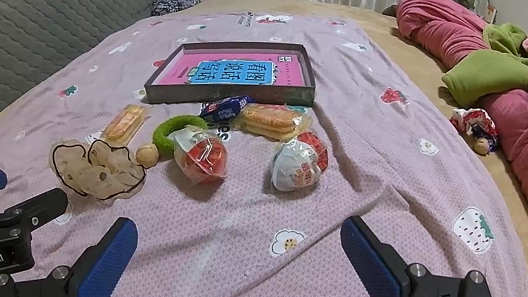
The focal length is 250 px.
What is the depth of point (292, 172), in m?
0.223
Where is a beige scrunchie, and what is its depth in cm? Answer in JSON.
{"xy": [99, 172], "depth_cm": 21.9}
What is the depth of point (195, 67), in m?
0.528
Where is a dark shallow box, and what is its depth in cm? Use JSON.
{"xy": [190, 94], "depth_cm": 41.1}
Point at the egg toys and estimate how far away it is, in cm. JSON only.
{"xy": [203, 158], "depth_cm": 23.2}
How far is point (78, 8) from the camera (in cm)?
69.5
